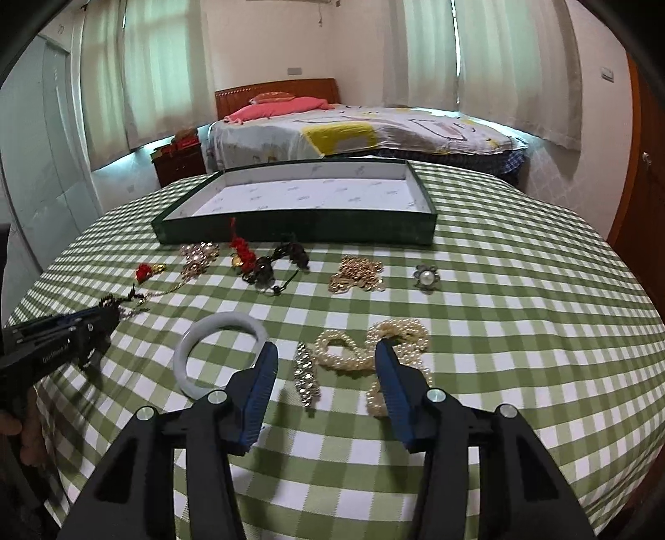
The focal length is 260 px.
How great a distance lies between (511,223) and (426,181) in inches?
6.29

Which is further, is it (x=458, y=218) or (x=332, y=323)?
(x=458, y=218)

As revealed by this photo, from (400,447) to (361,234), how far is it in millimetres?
183

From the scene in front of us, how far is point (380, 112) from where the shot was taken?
1245 mm

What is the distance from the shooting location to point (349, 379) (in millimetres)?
139

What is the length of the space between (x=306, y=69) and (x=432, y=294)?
10.083ft

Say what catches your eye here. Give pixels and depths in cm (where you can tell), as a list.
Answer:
- rhinestone clip (306, 374): 14.0 cm
- pearl flower ring (425, 277)
- pearl necklace (366, 351)
- pale jade bangle (195, 353)

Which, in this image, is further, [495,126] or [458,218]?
[495,126]

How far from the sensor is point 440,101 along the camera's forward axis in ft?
4.347

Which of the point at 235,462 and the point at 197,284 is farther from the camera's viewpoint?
the point at 197,284

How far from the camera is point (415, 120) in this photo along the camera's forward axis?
0.896 m

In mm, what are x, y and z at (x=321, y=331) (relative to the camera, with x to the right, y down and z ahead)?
(-2, 30, 167)

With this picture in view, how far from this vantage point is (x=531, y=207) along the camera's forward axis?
0.317 metres

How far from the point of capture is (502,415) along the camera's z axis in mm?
58

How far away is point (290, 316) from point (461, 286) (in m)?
0.139

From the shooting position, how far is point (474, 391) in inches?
4.73

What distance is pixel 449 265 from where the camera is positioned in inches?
8.24

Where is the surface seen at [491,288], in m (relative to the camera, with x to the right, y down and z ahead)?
(0.142, 0.002, 0.183)
